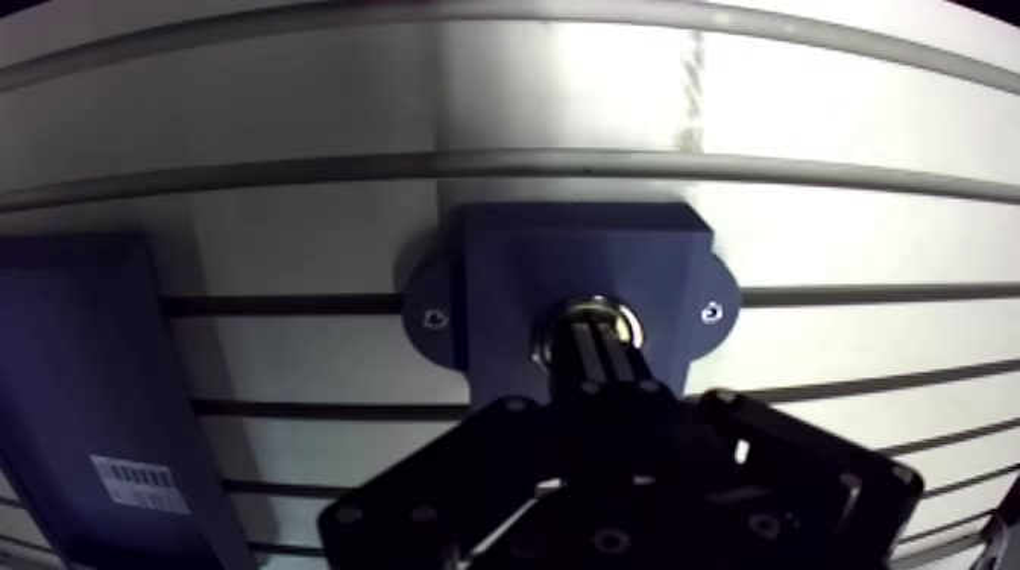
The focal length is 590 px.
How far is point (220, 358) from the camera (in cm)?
21.5
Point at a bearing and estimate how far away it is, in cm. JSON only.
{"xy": [629, 322], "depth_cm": 17.5}
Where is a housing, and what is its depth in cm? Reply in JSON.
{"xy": [509, 266], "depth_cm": 17.0}
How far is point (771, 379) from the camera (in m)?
0.22
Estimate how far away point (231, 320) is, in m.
0.21
